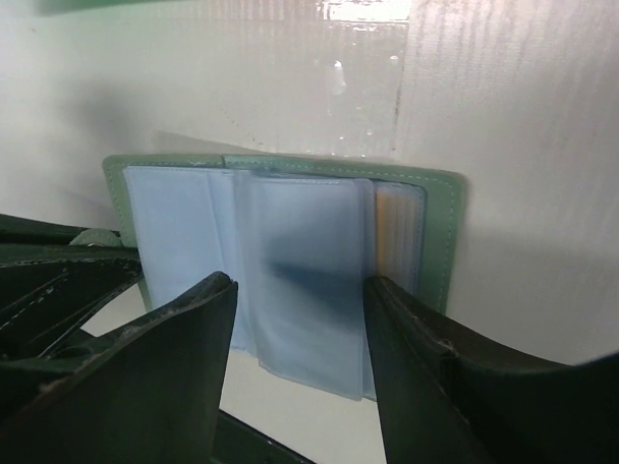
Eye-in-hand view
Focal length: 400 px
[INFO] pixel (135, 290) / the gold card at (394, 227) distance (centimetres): 17.7
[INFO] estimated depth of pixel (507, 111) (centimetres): 12.4
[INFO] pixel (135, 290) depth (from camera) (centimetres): 24.9
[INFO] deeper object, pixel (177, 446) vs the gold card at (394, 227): gold card at (394, 227)
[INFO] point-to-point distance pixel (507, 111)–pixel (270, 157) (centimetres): 9.2
